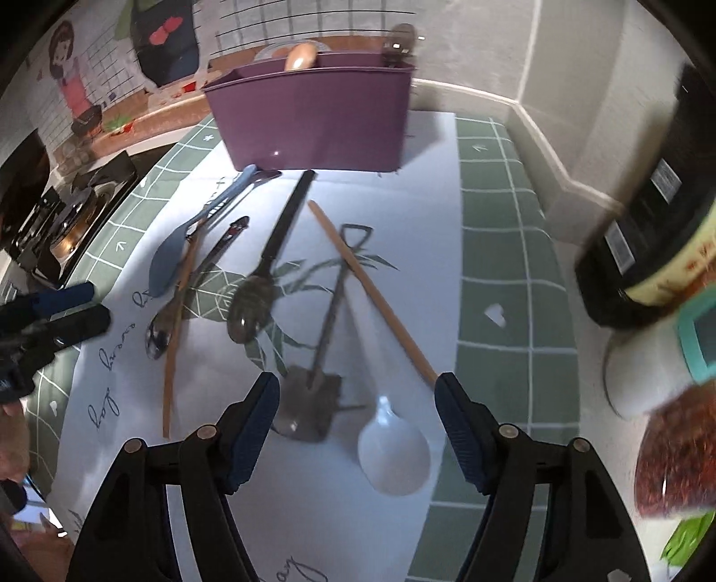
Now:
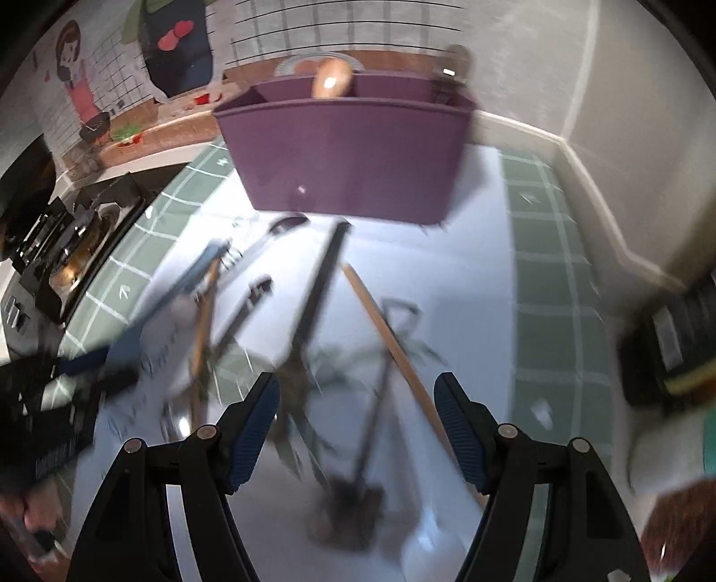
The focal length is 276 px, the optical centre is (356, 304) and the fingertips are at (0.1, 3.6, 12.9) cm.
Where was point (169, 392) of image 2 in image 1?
[156, 315]
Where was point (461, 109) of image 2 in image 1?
[403, 68]
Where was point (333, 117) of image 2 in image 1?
[301, 84]
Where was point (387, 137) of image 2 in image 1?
[342, 97]
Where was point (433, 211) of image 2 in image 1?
[388, 159]
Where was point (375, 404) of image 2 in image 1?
[332, 304]
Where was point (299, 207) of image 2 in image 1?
[274, 165]
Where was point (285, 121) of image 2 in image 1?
[263, 91]
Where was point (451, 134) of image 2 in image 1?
[397, 90]
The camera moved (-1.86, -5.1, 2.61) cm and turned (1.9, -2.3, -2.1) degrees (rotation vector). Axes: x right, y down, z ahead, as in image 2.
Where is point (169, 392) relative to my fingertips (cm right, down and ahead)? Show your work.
Match in image 1: (156, 315)
Lens distortion: too large to triangulate
Estimated depth ≈ 15.0 cm
Right of the camera ≈ -12.8 cm
Down from the camera ≈ 6.1 cm
From the fingertips = (right, down, depth) - fingertips = (-12.8, 6.1, 15.0) - (0.1, 3.6, 12.9) = (-12.9, 2.5, 2.1) cm
Would closing now pinch that exact spot? no
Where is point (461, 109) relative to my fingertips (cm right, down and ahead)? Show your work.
Match in image 1: (403, 68)
Lens distortion: too large to triangulate
Estimated depth ≈ 12.3 cm
Right of the camera ≈ 6.2 cm
Down from the camera ≈ -11.4 cm
From the fingertips = (right, down, depth) - fingertips = (6.2, -11.4, 12.3) - (0.1, 3.6, 12.9) = (6.1, -15.0, -0.6) cm
Would closing now pinch that exact spot? no
